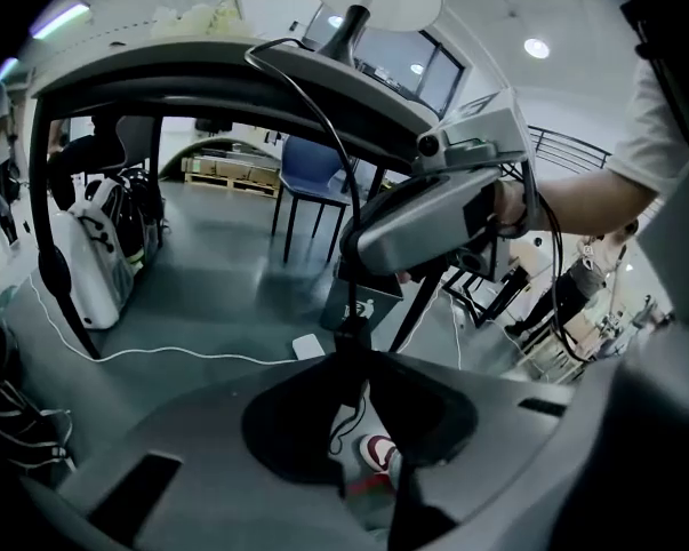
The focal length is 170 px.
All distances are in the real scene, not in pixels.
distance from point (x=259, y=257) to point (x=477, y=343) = 1.57 m
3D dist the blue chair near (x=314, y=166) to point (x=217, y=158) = 1.44 m
